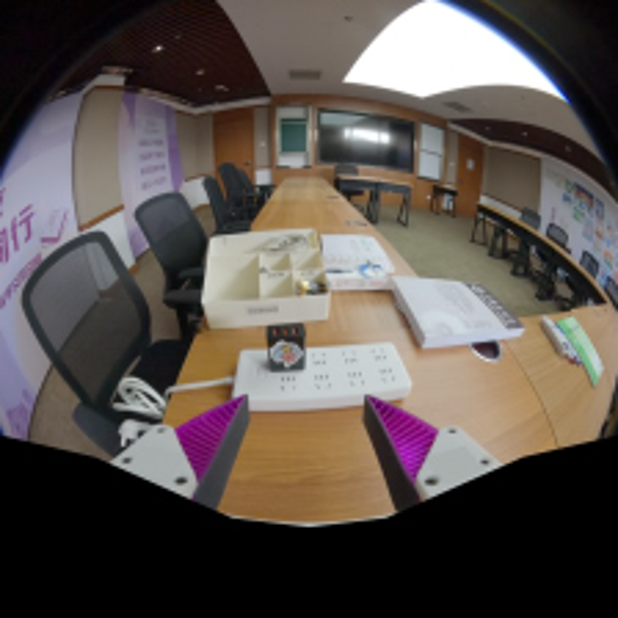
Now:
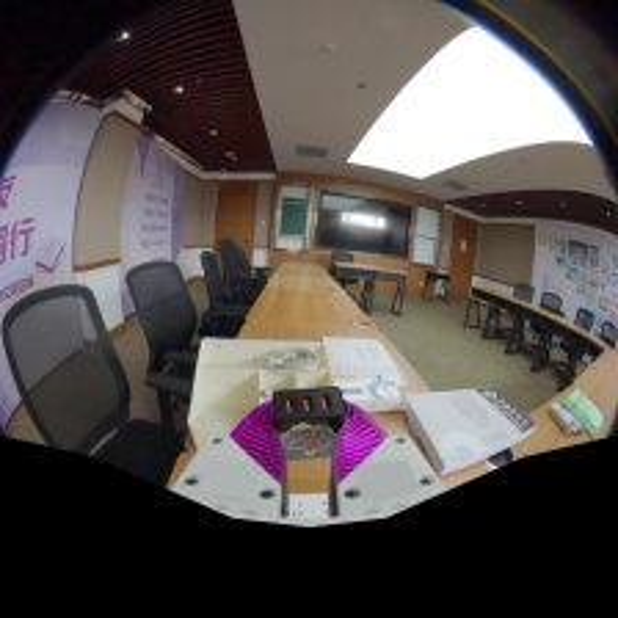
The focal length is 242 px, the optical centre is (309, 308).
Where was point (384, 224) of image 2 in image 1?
[388, 139]
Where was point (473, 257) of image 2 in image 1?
[480, 177]
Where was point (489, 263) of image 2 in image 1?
[497, 185]
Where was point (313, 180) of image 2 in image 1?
[309, 100]
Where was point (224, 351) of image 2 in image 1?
[230, 245]
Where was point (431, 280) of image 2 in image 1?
[438, 194]
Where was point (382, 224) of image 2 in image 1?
[386, 139]
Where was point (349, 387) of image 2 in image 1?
[339, 268]
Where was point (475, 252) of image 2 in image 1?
[483, 172]
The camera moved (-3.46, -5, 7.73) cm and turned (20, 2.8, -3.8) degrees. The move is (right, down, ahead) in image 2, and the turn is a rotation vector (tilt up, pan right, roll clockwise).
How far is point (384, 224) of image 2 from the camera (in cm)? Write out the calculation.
In image 1: (388, 139)
Lens distortion: too large to triangulate
Estimated depth ~ 515.2 cm
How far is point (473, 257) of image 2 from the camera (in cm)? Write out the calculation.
In image 1: (480, 177)
Lens distortion: too large to triangulate
Estimated depth ~ 570.2 cm
